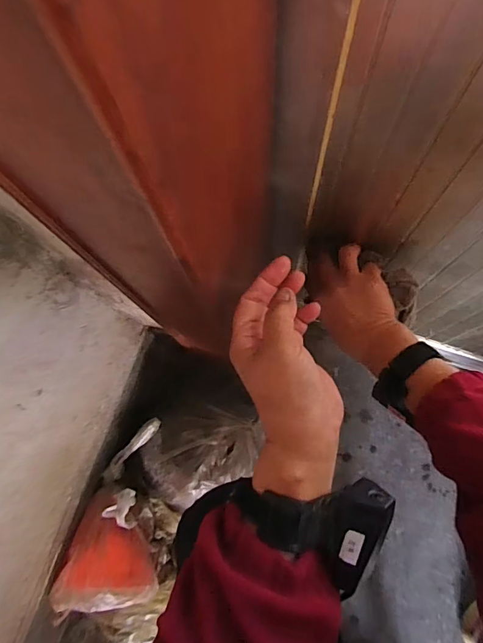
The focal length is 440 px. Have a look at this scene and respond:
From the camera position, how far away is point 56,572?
2.062 feet

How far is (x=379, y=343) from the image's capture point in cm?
45.9

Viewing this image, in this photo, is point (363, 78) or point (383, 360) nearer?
point (363, 78)

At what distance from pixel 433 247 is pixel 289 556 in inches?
13.26

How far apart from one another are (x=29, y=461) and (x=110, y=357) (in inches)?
6.71

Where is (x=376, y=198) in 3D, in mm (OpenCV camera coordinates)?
(129, -117, 422)

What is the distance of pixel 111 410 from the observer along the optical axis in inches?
25.88

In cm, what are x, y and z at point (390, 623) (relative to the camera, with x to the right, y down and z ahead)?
(24.9, 50.6, 73.9)

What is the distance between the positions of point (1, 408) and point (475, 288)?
0.530 metres

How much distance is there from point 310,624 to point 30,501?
13.46 inches

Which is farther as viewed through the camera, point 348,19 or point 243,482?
point 243,482

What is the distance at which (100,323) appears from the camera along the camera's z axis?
1.768 feet

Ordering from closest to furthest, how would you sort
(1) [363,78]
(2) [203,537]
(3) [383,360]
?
(1) [363,78] → (2) [203,537] → (3) [383,360]

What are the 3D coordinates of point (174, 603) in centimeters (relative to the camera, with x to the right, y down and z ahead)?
(-4.9, 20.5, 32.2)

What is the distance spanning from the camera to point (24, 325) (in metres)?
0.390

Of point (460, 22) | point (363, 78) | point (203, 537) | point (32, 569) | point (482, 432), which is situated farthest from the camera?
point (32, 569)

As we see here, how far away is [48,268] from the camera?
39.8 centimetres

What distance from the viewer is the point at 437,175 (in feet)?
1.179

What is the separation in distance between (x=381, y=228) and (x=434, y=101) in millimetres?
186

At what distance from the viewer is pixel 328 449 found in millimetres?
308

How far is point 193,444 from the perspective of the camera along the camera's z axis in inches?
25.76

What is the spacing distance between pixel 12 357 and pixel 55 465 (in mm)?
208

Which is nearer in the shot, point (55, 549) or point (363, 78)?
point (363, 78)
